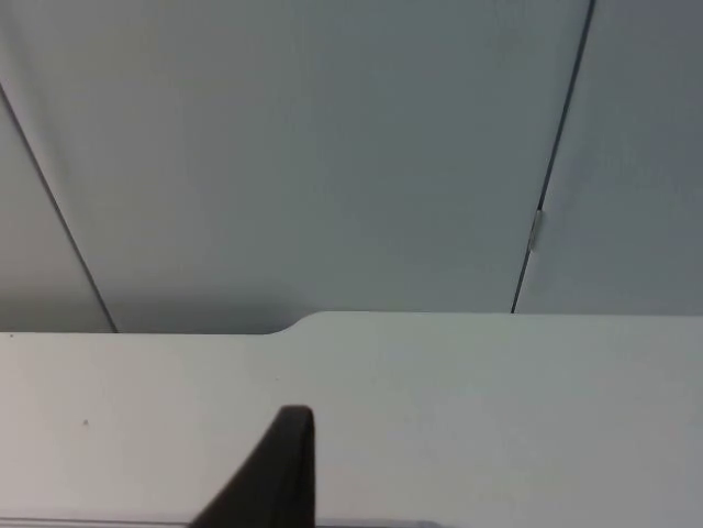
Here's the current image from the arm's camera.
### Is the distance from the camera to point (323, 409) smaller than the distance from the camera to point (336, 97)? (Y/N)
N

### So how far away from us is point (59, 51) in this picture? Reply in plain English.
Close to 18.7 inches.

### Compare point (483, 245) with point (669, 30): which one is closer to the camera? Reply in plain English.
The closer one is point (669, 30).

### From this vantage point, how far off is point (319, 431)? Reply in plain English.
Its depth is about 22.7 inches.

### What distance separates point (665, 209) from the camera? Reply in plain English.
Estimated at 21.8 inches.

